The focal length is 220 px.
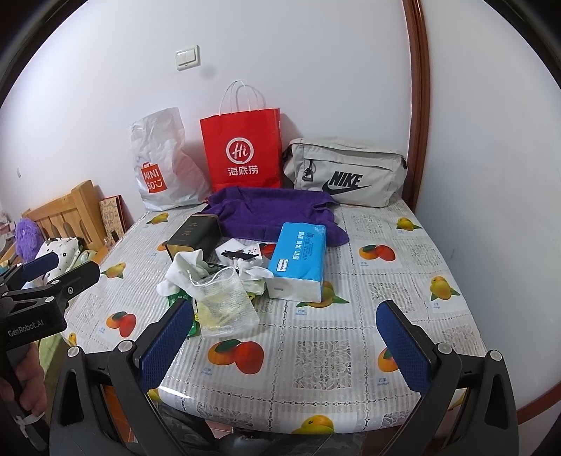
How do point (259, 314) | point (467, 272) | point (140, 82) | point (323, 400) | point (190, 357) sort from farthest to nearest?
point (140, 82) > point (467, 272) > point (259, 314) > point (190, 357) > point (323, 400)

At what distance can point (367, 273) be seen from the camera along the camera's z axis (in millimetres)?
396

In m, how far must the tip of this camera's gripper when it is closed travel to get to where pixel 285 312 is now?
0.223

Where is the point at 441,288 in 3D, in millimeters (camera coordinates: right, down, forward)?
(308, 99, 336)

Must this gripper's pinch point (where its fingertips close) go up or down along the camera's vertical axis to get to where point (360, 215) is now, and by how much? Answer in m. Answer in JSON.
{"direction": "up", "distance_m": 0.100}

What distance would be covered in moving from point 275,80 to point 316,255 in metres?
0.595

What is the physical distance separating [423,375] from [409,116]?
2.778ft

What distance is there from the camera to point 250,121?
1.802ft

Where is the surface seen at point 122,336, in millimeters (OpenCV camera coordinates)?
(-297, 178, 282)

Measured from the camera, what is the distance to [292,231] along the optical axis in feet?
1.371

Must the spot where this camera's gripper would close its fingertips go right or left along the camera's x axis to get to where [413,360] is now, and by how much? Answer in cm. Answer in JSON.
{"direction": "right", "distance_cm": 5.0}

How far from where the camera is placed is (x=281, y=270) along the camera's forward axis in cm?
33.6

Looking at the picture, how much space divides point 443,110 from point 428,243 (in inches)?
17.42

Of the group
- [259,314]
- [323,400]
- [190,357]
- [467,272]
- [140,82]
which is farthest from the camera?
[140,82]

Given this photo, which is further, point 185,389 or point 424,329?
point 424,329

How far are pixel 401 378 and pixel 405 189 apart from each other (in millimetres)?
726

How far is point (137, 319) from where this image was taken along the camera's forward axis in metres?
0.318

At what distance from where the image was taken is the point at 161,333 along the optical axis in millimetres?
73

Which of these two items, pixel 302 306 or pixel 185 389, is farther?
pixel 302 306

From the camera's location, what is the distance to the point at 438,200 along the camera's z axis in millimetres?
586

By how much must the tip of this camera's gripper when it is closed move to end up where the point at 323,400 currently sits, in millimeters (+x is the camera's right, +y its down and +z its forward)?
(48, 169, 87)

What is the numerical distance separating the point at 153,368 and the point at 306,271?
284mm

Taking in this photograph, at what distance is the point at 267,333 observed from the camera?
30.7 centimetres

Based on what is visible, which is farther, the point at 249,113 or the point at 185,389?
the point at 249,113

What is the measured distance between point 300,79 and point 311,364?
76.0 cm

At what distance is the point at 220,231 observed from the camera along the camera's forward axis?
0.497 metres

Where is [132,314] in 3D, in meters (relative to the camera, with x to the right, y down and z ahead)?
(-0.297, 0.147, 0.324)
